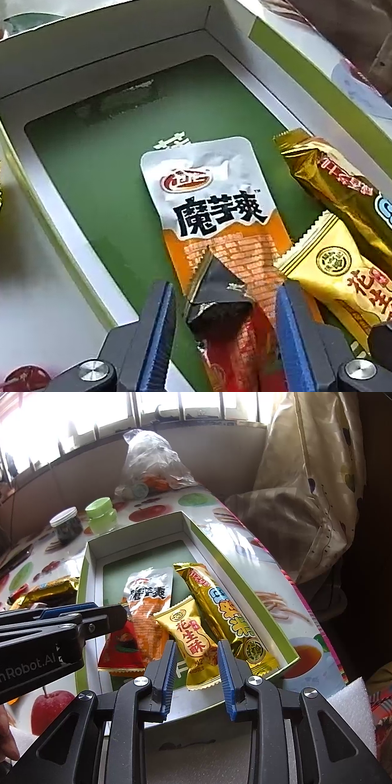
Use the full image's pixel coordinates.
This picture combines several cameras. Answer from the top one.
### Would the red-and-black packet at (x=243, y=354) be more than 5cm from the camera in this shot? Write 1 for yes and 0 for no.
1

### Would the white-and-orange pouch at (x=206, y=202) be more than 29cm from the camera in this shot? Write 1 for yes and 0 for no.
0

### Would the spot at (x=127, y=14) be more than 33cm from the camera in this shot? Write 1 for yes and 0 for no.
0

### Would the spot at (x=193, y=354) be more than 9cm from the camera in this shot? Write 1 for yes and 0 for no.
1

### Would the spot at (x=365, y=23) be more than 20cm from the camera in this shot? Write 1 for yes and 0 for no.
1

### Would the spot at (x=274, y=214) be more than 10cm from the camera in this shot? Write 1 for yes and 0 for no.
1

